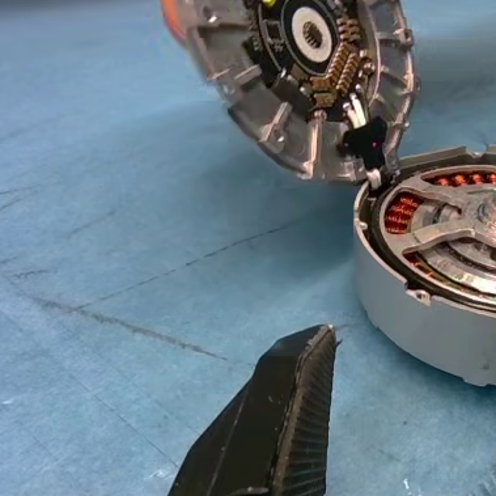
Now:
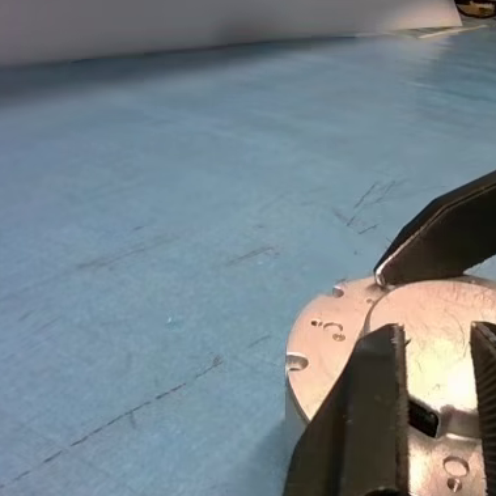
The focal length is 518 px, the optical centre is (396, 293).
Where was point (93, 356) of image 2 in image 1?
[214, 202]
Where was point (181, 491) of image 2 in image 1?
[288, 299]
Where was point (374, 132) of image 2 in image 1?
[463, 37]
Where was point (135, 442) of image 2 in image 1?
[250, 264]
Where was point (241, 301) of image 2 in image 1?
hidden
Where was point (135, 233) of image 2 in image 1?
hidden
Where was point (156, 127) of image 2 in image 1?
hidden
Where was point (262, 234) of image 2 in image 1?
hidden
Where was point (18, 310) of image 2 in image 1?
[152, 165]
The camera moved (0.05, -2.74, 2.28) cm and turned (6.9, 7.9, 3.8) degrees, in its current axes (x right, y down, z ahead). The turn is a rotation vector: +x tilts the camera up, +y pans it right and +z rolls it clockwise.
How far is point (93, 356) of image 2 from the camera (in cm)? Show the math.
Same point in image 1: (214, 202)
Lens distortion: small
Corrected for the turn = (214, 202) rotated by (-6.9, -7.9, -3.8) degrees = (128, 277)
Shift in y = 277 - 356 = -79 px
Pixels from centre = 277 - 293 = -16 px
Depth = (focal length * move down - pixels from centre * move ahead) / shift = (518 * (-2.74) - (-16) * 2.28) / (-79) = (-1419.32 - (-36.48)) / (-79) = -1382.84 / (-79) = 17.5 cm
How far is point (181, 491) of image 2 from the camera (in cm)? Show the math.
Same point in image 1: (288, 299)
Lens distortion: small
Corrected for the turn = (288, 299) rotated by (-6.9, -7.9, -3.8) degrees = (212, 373)
Shift in y = 373 - 491 = -118 px
Pixels from centre = 373 - 293 = 80 px
Depth = (focal length * move down - pixels from centre * move ahead) / shift = (518 * (-2.74) - 80 * 2.28) / (-118) = (-1419.32 - 182.4) / (-118) = -1601.72 / (-118) = 13.6 cm
